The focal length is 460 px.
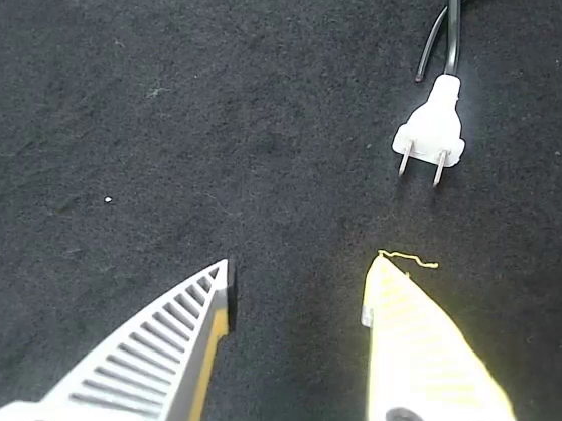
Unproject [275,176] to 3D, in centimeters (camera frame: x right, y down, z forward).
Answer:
(-0.2, -1.3, 17.6)

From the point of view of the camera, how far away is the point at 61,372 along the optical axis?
0.495ft

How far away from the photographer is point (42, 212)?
16.9cm

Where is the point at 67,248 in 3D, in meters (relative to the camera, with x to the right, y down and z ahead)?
(-0.078, 0.014, 0.165)

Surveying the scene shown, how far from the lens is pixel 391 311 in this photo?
0.349ft

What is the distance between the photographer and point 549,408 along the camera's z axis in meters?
0.15

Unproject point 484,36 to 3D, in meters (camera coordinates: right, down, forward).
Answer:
(0.087, -0.074, 0.200)

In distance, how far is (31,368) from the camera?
0.15 m

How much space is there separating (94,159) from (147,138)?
0.02m

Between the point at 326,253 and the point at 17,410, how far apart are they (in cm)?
11.1

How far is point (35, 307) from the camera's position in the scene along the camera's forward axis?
15.7 cm

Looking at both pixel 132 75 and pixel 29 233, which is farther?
pixel 132 75

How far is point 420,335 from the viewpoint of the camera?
0.10 meters

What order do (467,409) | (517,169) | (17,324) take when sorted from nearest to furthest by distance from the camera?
(467,409) < (17,324) < (517,169)

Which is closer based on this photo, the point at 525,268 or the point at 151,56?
the point at 525,268

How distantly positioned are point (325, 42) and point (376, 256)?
95mm

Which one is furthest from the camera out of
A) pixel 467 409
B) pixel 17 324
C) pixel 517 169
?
pixel 517 169

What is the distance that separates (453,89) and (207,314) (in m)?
0.14

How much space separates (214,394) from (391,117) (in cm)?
12.2

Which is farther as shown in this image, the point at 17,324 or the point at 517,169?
the point at 517,169

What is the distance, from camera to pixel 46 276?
0.16 m

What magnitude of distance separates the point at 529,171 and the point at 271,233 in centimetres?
10.0

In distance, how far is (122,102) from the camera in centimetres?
18.6
